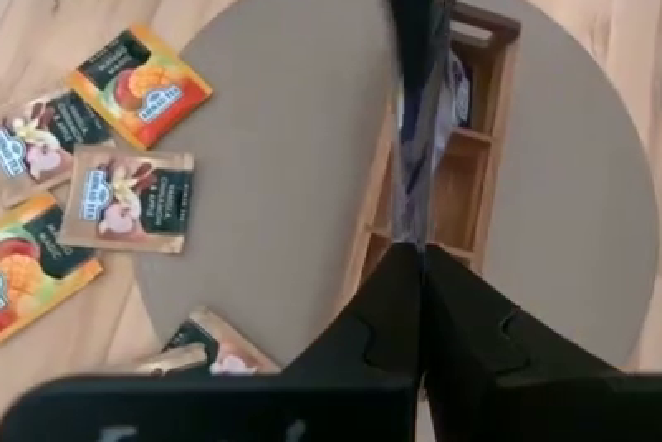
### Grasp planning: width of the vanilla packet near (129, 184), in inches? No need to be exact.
3 in

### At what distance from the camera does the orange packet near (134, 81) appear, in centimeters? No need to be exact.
37 cm

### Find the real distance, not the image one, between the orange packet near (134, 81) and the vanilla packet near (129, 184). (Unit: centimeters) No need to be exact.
7 cm

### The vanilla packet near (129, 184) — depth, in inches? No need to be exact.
14 in

